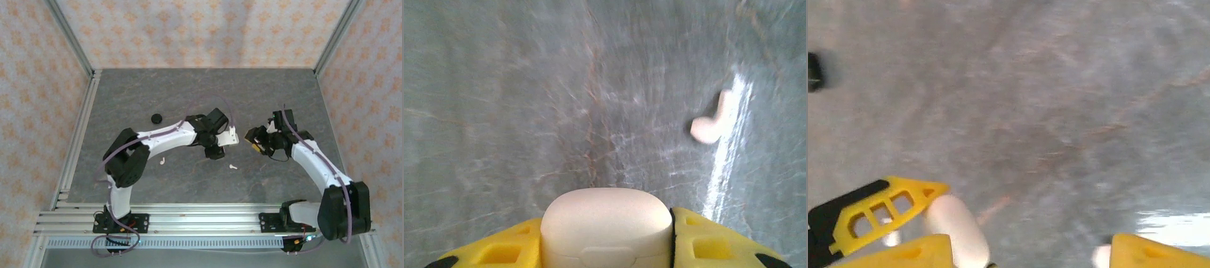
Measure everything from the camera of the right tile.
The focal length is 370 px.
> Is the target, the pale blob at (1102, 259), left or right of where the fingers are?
right
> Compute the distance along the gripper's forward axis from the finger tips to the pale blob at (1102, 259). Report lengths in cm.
8.0
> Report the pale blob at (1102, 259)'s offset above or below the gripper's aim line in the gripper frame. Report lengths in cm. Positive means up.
-9.2
